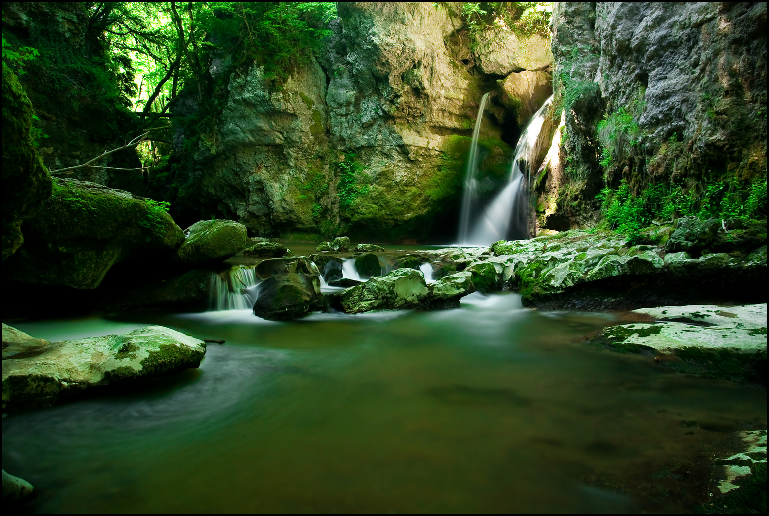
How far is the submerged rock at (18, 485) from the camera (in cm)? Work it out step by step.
Edges: (4, 469), (4, 502)
Physical size ≈ 15.5 cm
Size in pixels = 502 - 469 = 33 px
Focal length ≈ 390 px
Distance from the camera = focal length × physical size / size in pixels = 390 × 15.5 / 33 = 183.2 cm
